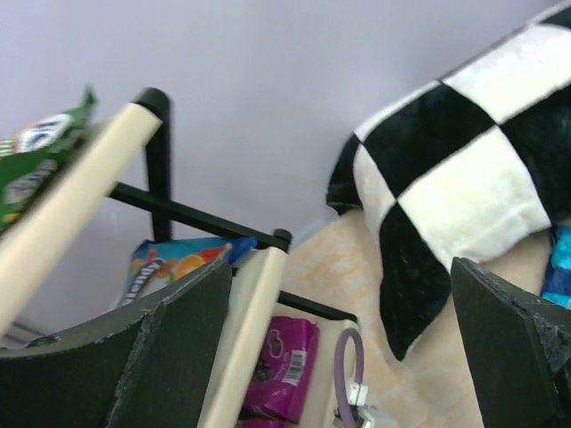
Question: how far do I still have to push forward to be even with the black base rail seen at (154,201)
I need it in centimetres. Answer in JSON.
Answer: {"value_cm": 20.6}

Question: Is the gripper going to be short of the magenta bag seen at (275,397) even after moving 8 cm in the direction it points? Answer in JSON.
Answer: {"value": false}

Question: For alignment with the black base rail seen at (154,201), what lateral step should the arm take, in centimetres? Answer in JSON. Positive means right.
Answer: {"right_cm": -20.9}

